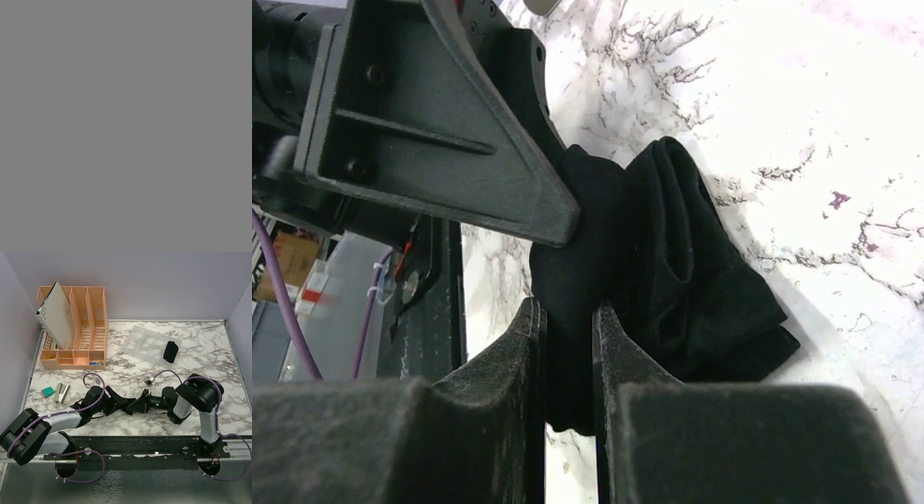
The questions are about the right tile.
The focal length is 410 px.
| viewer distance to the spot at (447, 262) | 0.35 m |
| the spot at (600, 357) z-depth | 0.09 m |
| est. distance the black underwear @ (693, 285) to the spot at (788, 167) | 0.05 m |
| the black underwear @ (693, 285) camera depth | 0.14 m |
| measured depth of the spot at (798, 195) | 0.13 m |
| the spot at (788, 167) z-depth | 0.14 m |
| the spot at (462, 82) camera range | 0.13 m |
